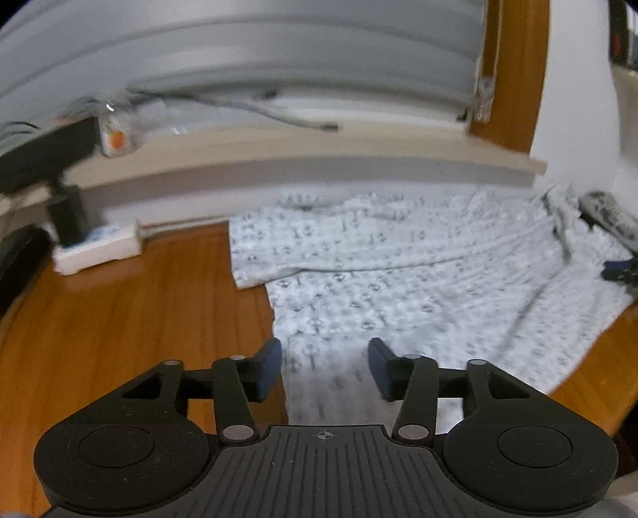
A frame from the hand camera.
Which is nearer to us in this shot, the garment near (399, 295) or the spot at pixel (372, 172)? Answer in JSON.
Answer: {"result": "garment near (399, 295)"}
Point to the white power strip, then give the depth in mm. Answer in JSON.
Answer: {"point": [98, 249], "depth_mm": 273}
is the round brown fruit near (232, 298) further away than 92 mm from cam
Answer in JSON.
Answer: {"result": null}
